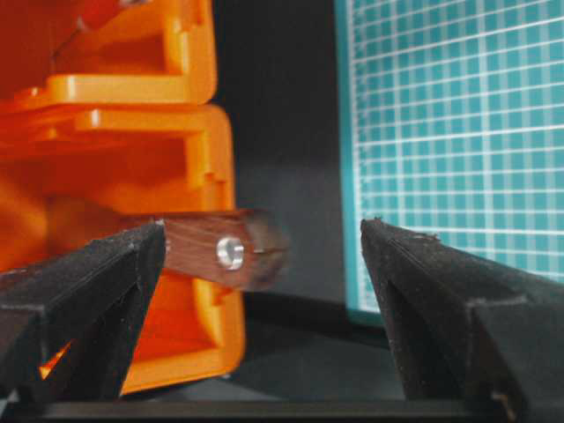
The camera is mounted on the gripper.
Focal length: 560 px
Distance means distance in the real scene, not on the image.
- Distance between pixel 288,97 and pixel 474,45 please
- 12.6 cm
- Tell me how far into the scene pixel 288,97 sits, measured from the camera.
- 37.6 cm
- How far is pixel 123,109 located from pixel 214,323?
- 9.2 cm
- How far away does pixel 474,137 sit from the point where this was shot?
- 29.5 cm
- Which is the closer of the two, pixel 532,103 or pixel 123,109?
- Pixel 123,109
